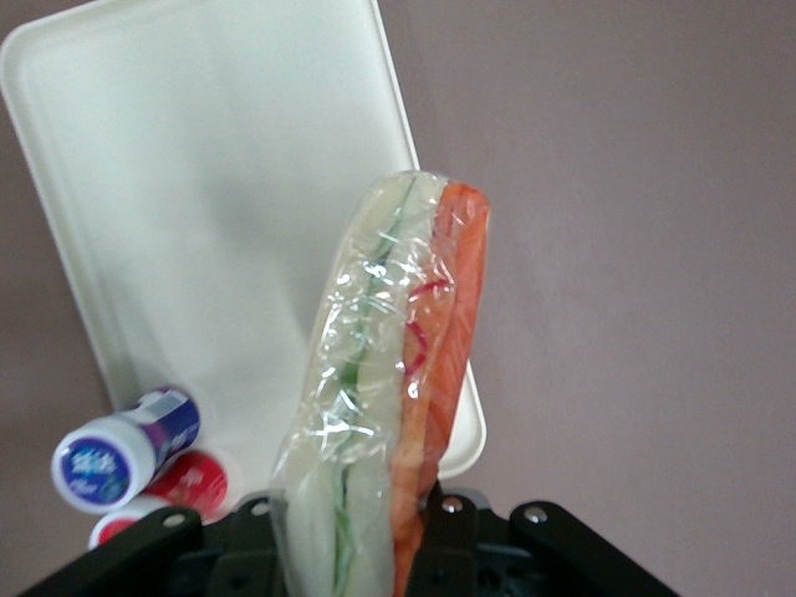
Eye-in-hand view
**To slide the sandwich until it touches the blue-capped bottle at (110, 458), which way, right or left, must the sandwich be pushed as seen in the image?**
left

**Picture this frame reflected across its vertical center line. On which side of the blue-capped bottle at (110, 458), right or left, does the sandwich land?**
left

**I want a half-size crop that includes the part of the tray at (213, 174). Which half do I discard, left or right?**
right

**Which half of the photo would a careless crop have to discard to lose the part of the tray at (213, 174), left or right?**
left

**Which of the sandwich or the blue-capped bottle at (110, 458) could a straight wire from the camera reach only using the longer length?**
the blue-capped bottle

